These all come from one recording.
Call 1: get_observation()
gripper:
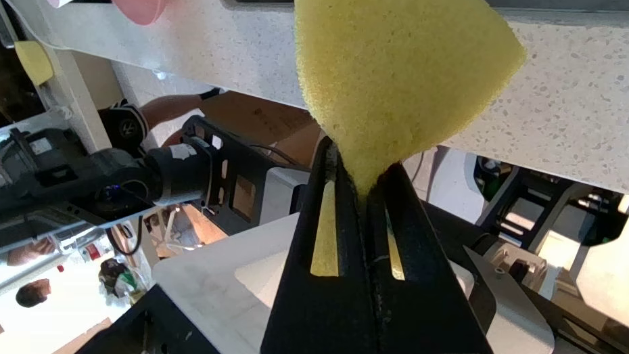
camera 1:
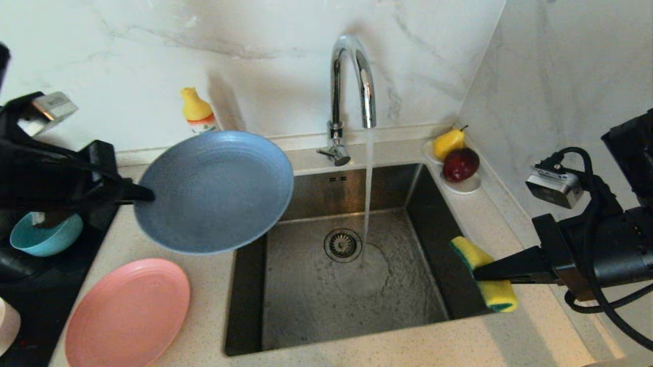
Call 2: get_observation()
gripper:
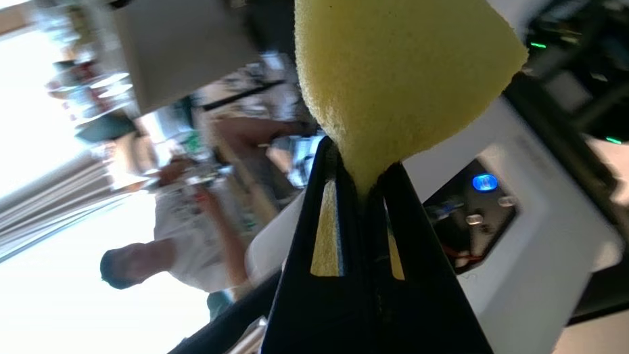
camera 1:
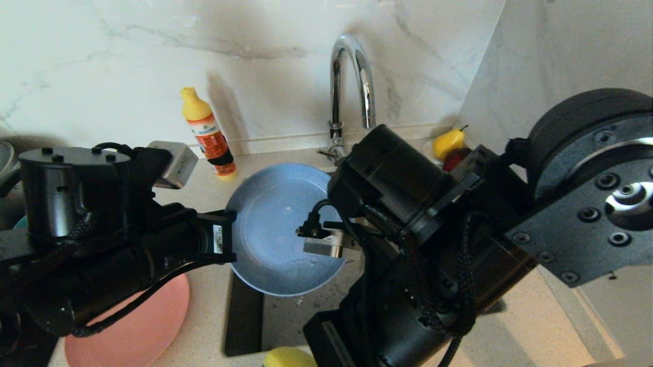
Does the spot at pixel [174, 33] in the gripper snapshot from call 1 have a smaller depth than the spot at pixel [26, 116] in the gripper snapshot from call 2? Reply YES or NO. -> YES
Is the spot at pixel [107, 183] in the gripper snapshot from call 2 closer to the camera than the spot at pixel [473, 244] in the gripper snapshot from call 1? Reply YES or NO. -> NO
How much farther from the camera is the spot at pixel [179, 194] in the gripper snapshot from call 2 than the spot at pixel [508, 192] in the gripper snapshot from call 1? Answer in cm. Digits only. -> 98.1
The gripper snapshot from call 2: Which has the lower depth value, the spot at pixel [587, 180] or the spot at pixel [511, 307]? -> spot at pixel [511, 307]
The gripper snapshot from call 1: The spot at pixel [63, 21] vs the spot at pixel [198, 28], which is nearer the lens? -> spot at pixel [198, 28]
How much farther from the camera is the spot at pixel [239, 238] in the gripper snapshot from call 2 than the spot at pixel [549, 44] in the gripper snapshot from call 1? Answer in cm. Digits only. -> 176.2
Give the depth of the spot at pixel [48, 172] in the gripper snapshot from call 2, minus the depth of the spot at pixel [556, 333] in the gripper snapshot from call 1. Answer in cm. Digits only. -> 398.5
